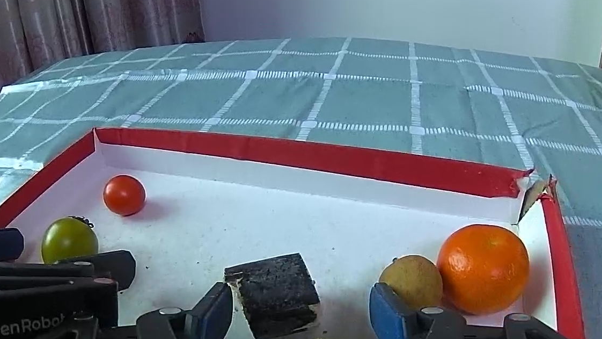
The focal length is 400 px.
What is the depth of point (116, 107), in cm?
40.7
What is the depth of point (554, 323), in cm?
14.1
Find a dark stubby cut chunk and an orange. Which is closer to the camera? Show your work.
Dark stubby cut chunk: pixel (277, 291), depth: about 13.9 cm
Orange: pixel (483, 262), depth: about 16.1 cm
Comparison: 13.9 < 16.1
Closer: dark stubby cut chunk
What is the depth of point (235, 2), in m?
1.174
